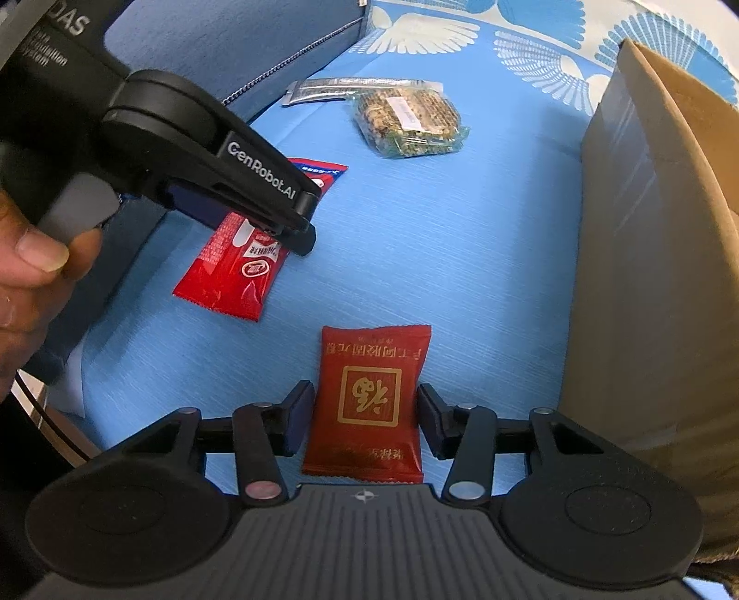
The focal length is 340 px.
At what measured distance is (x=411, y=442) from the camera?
0.420 ft

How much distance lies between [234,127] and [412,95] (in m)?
0.23

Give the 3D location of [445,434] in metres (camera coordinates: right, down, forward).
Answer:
(0.023, 0.037, 0.094)

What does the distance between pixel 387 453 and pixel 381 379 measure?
3.1 cm

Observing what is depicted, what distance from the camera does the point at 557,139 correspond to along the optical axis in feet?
0.88

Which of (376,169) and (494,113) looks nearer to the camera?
(376,169)

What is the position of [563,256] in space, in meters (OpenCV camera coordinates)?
(0.135, -0.036, 0.207)

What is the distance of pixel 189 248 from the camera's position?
21.9 centimetres

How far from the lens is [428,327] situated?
6.81 inches

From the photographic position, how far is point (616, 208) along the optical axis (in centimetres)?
15.4

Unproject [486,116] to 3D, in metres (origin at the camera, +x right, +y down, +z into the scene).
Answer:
(0.117, -0.188, 0.284)

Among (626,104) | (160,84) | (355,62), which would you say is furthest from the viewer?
(355,62)

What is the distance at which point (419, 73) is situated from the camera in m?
0.33

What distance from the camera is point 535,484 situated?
2.09 inches

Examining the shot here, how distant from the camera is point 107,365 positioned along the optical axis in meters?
0.18

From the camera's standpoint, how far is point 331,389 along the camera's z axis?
0.14 metres

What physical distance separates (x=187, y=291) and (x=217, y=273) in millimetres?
24

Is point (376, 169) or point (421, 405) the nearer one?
point (421, 405)

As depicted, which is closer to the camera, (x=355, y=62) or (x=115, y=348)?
(x=115, y=348)

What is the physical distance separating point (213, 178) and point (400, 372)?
10.3 centimetres

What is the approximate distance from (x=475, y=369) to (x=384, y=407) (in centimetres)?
6.5

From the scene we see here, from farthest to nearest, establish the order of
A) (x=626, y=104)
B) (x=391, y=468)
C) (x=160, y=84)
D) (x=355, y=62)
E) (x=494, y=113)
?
(x=355, y=62)
(x=494, y=113)
(x=626, y=104)
(x=391, y=468)
(x=160, y=84)

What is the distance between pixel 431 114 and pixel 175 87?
0.22 metres
